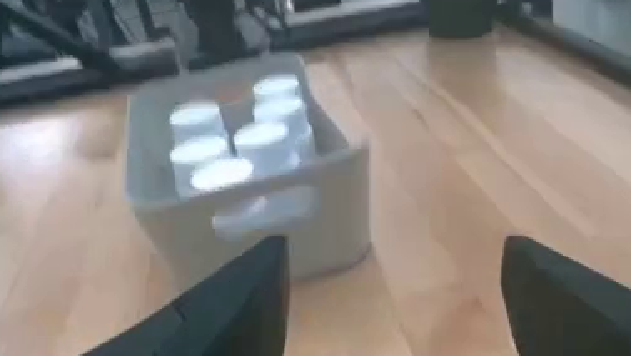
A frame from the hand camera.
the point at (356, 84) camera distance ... 23.3 inches
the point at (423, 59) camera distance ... 24.7 inches
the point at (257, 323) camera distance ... 3.2 inches
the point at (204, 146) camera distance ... 13.4 inches
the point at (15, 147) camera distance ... 23.2 inches
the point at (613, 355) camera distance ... 2.7 inches
